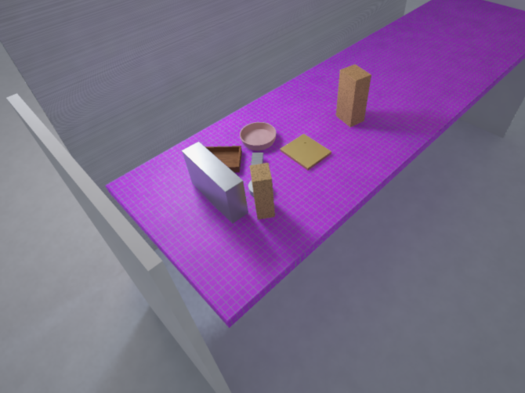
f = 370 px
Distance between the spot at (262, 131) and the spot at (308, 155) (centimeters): 17.1
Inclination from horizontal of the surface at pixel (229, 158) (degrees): 0
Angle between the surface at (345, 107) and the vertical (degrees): 0
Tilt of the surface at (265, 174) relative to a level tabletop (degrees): 0
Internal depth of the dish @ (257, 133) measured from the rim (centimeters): 2.1
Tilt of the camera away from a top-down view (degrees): 41
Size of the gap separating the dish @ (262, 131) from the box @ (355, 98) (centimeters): 20.5
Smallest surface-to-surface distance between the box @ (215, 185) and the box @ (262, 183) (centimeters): 1.8
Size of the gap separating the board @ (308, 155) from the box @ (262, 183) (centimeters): 13.8
